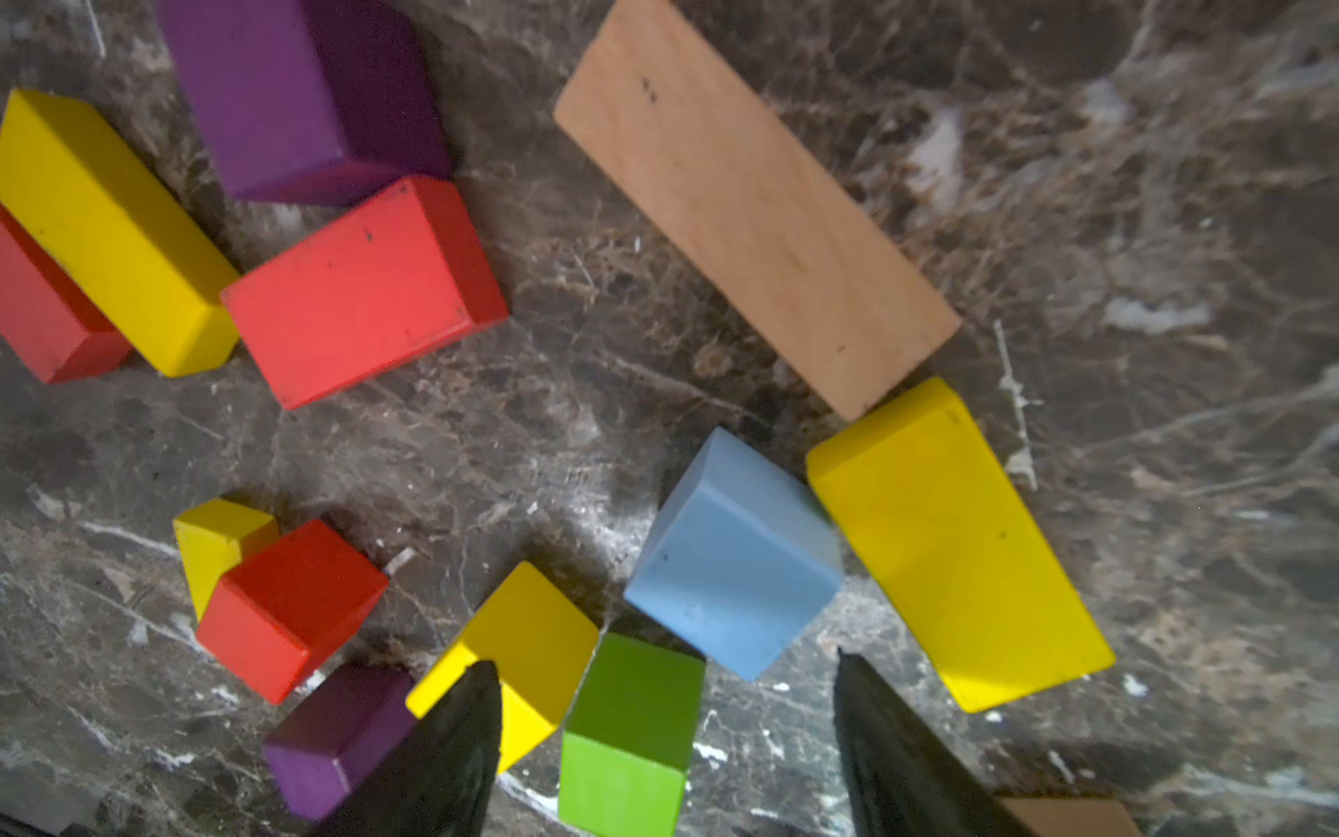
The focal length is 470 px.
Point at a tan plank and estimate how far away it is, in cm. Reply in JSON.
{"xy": [754, 204], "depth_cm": 8.0}
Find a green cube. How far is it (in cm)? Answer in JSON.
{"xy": [630, 724], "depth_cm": 11.1}
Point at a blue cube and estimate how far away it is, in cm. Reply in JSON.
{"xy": [733, 559], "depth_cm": 8.3}
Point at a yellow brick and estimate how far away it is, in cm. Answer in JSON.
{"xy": [955, 543], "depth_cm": 8.9}
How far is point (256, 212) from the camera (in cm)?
11.8
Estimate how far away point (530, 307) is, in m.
0.109
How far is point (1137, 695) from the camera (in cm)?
10.6
